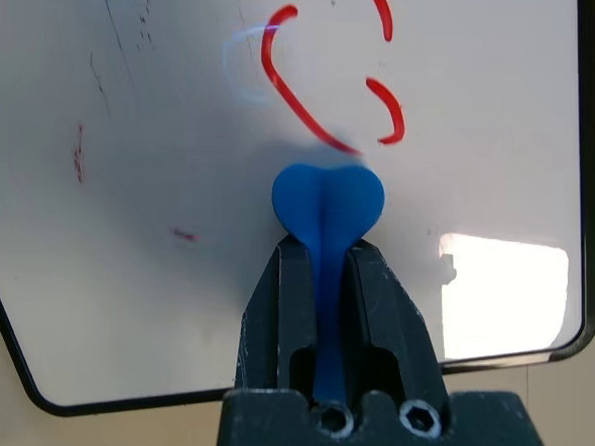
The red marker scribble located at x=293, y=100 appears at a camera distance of 12.2 cm.
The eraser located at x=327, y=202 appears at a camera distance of 11.3 cm.
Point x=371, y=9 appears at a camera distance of 11.5 cm.
